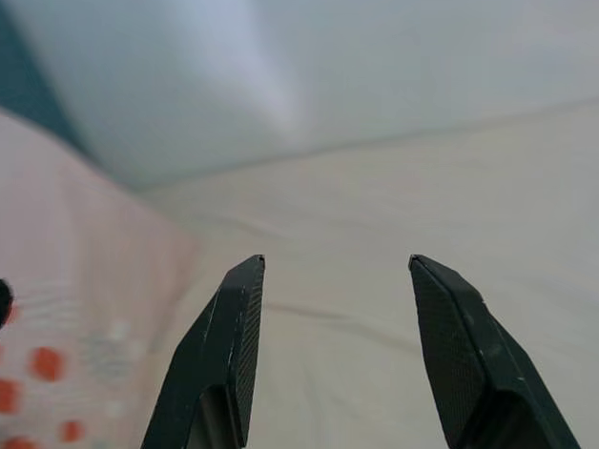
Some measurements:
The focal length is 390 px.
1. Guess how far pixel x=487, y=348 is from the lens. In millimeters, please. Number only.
73
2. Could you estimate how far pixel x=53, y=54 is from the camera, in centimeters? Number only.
76.6
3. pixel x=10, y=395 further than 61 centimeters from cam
no
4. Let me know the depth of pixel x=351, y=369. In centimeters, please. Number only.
44.4
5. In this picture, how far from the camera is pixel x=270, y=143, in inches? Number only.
34.2
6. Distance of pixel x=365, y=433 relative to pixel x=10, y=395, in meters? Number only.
0.320
